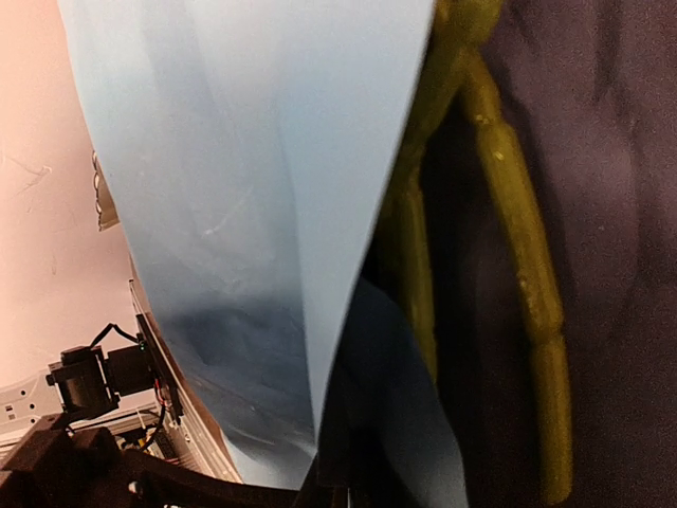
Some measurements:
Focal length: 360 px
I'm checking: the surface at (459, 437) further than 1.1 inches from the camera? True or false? true
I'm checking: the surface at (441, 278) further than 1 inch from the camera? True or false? true
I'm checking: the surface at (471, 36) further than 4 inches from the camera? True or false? false
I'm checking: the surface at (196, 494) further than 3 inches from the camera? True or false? true
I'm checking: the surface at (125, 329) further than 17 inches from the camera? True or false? true
